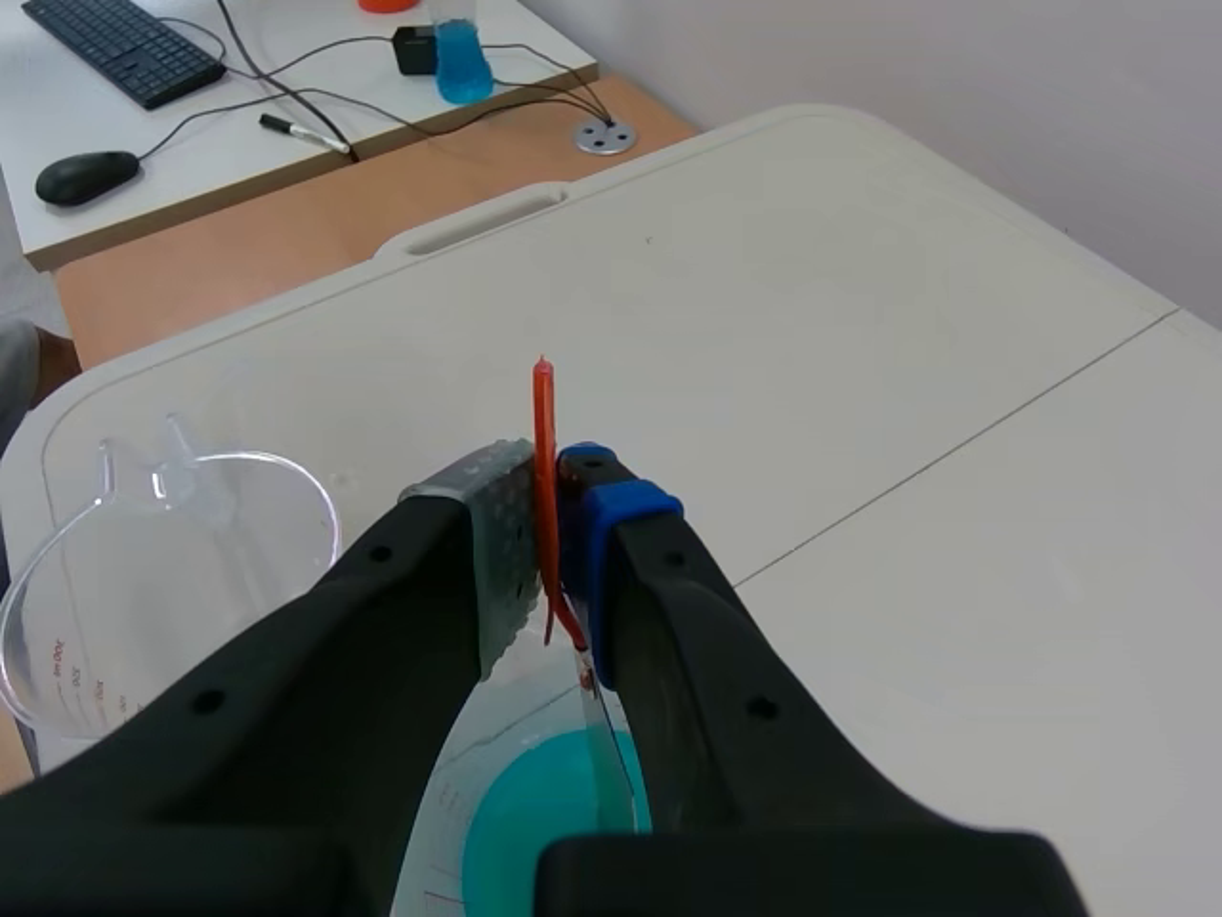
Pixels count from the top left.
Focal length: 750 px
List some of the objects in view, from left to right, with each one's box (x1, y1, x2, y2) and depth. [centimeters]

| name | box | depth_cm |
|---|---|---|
| clear plastic measuring beaker | [0, 416, 340, 739] | 31.2 |
| black keyboard | [23, 0, 225, 109] | 96.3 |
| black computer mouse | [34, 151, 139, 206] | 79.4 |
| black power adapter | [391, 27, 437, 76] | 92.4 |
| clear beaker with teal liquid | [393, 609, 649, 917] | 23.3 |
| flask with blue liquid | [428, 0, 493, 105] | 90.1 |

